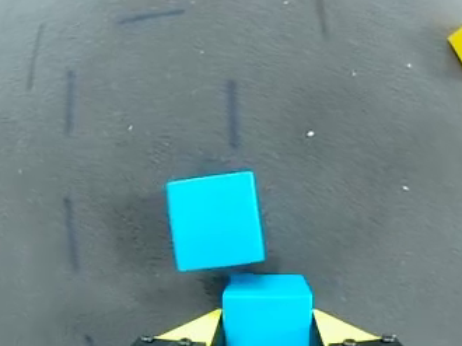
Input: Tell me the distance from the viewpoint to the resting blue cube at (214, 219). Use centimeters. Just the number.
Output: 9.5
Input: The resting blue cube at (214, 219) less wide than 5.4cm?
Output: yes
